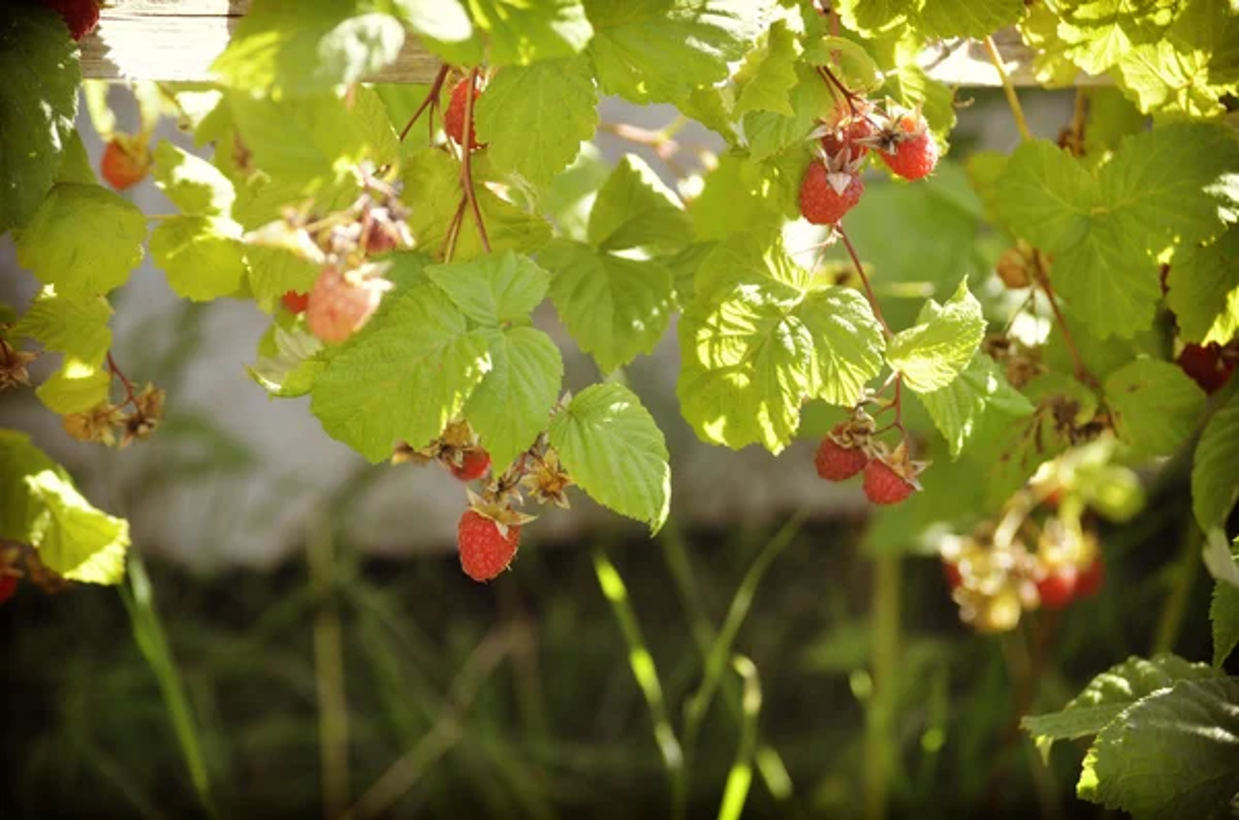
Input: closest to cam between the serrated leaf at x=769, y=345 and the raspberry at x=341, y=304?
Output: raspberry
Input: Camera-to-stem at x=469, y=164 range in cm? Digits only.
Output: 49.6
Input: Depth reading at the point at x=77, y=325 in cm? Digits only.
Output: 52.9
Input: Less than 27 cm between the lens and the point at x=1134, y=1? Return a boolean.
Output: False
